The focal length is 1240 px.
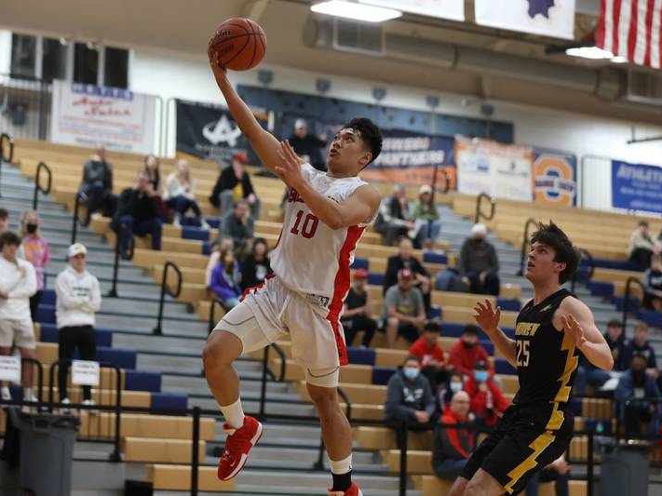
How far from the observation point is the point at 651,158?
99.3 ft

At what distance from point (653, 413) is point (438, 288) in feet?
12.1

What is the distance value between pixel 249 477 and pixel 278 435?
1246 mm

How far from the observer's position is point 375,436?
13908 millimetres

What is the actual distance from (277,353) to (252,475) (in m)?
2.37

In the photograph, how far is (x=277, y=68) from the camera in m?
23.3

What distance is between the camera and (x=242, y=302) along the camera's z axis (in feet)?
22.6

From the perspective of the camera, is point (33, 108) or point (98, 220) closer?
point (98, 220)

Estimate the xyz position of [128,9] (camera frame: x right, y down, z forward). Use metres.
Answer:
(-3.48, -4.09, 21.32)

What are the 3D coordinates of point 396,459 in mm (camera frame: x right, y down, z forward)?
(704, 2282, 13424)

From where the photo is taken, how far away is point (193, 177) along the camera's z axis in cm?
2045

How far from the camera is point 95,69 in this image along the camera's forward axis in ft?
81.3

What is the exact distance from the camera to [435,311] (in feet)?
55.7

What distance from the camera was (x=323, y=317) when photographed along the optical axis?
268 inches

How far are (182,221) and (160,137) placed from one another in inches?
160

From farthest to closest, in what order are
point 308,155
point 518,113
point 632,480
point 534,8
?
point 518,113 → point 308,155 → point 534,8 → point 632,480

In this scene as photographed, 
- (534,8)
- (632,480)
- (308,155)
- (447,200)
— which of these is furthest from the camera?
(447,200)

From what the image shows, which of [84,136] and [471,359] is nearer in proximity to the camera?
[471,359]

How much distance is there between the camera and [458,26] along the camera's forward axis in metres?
23.6

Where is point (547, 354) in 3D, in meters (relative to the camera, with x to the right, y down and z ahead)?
(1.17, 0.57, 6.72)

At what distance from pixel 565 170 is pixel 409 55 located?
6.03m

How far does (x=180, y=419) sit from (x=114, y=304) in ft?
9.14

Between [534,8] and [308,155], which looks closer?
[534,8]
